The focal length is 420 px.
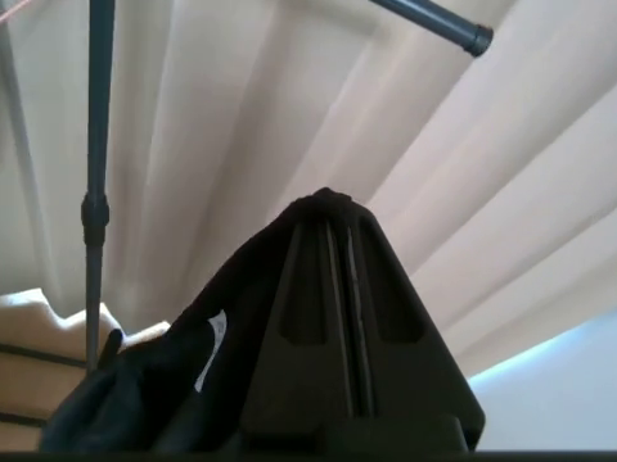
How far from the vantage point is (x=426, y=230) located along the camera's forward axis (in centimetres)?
77.9

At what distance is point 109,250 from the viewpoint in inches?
35.86

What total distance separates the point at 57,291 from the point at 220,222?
0.53m

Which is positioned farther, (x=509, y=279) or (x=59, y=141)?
(x=509, y=279)

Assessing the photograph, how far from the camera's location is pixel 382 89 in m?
0.57

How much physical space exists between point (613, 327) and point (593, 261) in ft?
0.75

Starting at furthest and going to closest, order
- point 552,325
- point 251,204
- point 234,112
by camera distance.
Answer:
point 552,325
point 251,204
point 234,112

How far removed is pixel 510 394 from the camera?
1119 mm

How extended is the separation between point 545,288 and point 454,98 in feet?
1.74

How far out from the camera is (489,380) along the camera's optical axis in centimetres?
119.7

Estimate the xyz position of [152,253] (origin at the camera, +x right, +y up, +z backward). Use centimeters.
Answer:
(-34.6, -5.0, -90.9)

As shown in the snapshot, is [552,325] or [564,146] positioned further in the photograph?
[552,325]

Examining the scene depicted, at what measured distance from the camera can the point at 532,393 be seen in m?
1.06

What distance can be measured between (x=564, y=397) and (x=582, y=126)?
717 millimetres

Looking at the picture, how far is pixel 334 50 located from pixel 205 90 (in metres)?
0.19

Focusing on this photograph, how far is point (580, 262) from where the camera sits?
0.81 metres

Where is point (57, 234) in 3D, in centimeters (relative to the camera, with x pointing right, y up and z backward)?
(-52.5, -0.7, -85.0)

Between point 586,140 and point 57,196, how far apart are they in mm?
894

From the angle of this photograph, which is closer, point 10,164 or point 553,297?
point 10,164

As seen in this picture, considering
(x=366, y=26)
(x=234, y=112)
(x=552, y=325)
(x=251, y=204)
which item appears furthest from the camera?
(x=552, y=325)

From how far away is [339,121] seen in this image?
61.5cm

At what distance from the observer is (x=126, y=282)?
3.317 ft

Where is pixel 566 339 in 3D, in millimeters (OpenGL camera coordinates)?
(631, -266, -1010)
